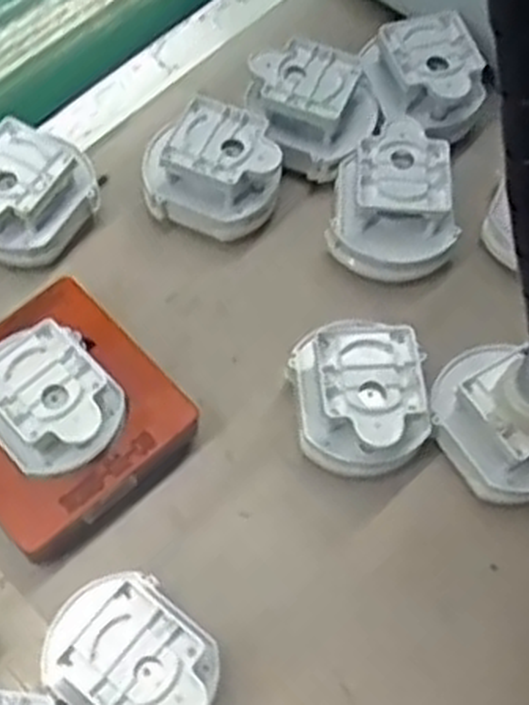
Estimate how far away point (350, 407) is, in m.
0.410
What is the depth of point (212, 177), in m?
0.466
